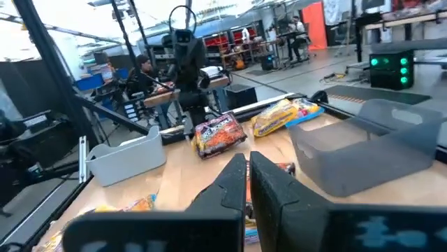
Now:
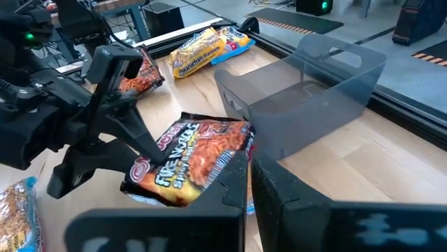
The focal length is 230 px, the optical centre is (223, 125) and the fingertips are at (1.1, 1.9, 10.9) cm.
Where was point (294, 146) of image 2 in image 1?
[358, 185]
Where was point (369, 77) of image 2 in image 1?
[424, 129]
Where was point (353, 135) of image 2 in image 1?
[422, 182]
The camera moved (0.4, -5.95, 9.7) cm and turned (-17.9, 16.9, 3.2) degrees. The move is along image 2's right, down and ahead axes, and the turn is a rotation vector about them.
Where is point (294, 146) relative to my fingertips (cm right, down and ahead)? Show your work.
Same point in image 1: (358, 185)
Lens distortion: small
Without the rotation = (358, 185) rotated by (17.9, -16.9, -3.2) degrees = (277, 104)
Parallax in y = 104 − 146 = -42 px
Pixels from centre = 104 − 125 = -21 px
Depth = (focal length × move down − pixels from centre × move ahead) / parallax = (230 × (-5.95) − (-21) × 9.7) / (-42) = (-1368.5 − (-203.7)) / (-42) = -1164.8 / (-42) = 27.7 cm
Right of the camera = (x − centre x) × depth / focal length = (294 − 223) × 27.7 / 230 = 8.6 cm
Down from the camera = (y − centre y) × depth / focal length = (146 − 125) × 27.7 / 230 = 2.5 cm
From the fingertips = (right, down, depth) − fingertips = (8.6, 2.5, 27.7) − (1.1, 1.9, 10.9) = (7.5, 0.6, 16.8) cm
If I closed now, would that point be between the fingertips? no
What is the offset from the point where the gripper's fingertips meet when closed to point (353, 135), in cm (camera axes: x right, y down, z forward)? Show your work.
Same point in image 1: (422, 182)
Lens distortion: small
Without the rotation = (422, 182) rotated by (17.9, -16.9, -3.2) degrees = (323, 98)
Parallax in y = 98 − 135 = -37 px
Pixels from centre = 98 − 125 = -27 px
Depth = (focal length × move down − pixels from centre × move ahead) / parallax = (230 × (-5.95) − (-27) × 9.7) / (-37) = (-1368.5 − (-261.9)) / (-37) = -1106.6 / (-37) = 29.9 cm
Right of the camera = (x − centre x) × depth / focal length = (353 − 223) × 29.9 / 230 = 16.9 cm
Down from the camera = (y − centre y) × depth / focal length = (135 − 125) × 29.9 / 230 = 1.3 cm
From the fingertips = (right, down, depth) − fingertips = (16.9, 1.3, 29.9) − (1.1, 1.9, 10.9) = (15.8, -0.6, 19.0) cm
If I closed now, would that point be between the fingertips? no
